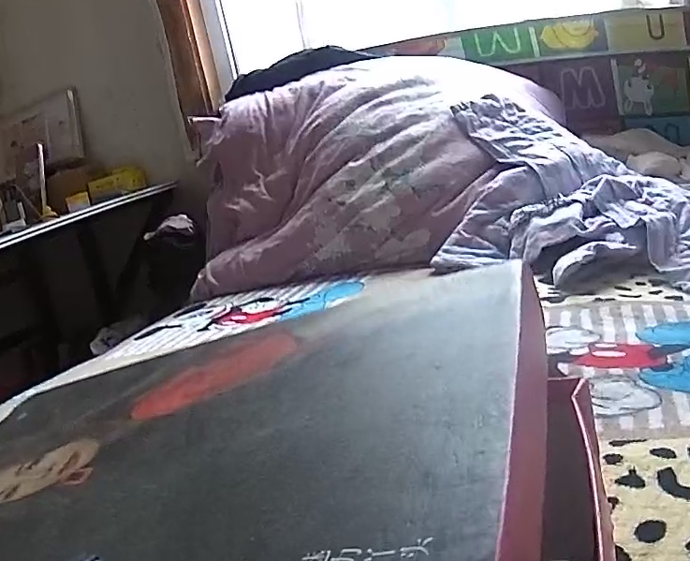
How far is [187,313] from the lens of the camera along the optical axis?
1.154 meters

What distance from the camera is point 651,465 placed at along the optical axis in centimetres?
40.6

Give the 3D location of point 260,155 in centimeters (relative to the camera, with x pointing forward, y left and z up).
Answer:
(130.5, 15.6, 24.0)

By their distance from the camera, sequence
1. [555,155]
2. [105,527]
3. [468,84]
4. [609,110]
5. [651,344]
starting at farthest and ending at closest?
[609,110] → [468,84] → [555,155] → [651,344] → [105,527]

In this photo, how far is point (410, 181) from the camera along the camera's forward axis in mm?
1148

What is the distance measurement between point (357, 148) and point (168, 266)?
0.657m

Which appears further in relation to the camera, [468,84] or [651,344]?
[468,84]

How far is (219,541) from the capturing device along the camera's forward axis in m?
0.132

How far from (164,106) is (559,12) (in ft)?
3.529

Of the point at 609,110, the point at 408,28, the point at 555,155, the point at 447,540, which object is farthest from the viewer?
the point at 408,28

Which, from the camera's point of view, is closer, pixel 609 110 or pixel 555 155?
pixel 555 155

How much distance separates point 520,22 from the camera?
4.882 ft

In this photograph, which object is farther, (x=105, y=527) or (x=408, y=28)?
(x=408, y=28)

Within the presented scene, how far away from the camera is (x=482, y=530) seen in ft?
0.368

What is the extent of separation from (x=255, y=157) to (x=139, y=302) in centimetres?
79.4

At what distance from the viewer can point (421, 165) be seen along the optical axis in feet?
3.810

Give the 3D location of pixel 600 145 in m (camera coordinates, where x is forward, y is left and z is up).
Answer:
(1.407, -0.540, 0.302)

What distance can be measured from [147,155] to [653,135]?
1.342 metres

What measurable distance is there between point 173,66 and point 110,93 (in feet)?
0.765

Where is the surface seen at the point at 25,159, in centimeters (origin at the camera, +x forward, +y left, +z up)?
(197.4, 96.6, 40.3)

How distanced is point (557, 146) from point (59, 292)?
1612mm

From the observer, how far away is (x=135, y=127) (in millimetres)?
1935

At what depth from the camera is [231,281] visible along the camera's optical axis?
1.203m
